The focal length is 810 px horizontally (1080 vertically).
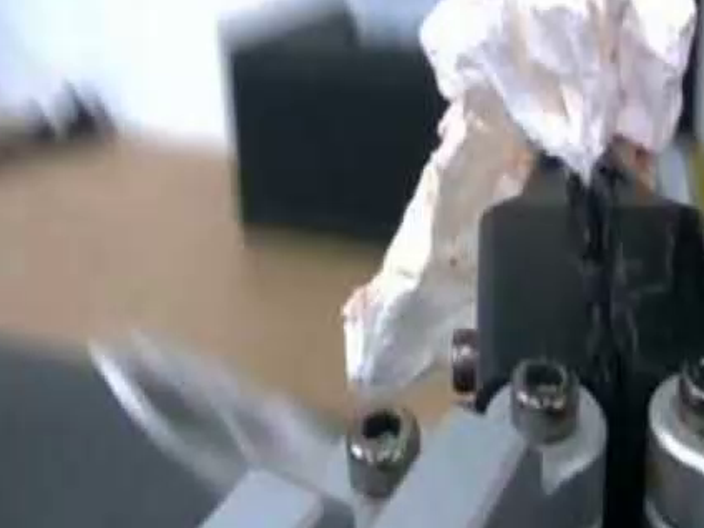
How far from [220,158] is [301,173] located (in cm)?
15.3

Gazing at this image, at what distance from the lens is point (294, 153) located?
0.494 m

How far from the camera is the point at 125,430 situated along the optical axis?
1.160 feet

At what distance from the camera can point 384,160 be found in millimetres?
463

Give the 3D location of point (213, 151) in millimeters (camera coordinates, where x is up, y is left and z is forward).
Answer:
(65, 102, 645)

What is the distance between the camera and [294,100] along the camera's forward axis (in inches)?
19.03

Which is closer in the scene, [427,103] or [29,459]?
[29,459]

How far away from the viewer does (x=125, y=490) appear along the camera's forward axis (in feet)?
1.054

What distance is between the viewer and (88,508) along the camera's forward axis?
0.315 metres

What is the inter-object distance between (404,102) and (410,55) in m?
0.020

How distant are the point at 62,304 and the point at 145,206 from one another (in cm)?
10.9

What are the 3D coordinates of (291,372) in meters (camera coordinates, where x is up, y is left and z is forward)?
(-0.036, 0.025, 0.376)

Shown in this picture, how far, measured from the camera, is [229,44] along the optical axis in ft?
1.638

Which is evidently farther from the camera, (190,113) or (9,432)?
(190,113)

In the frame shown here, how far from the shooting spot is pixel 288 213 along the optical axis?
1.666 feet

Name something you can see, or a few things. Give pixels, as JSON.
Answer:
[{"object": "crumpled white tissue", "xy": [545, 58]}]

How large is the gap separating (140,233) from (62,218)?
6.0 cm
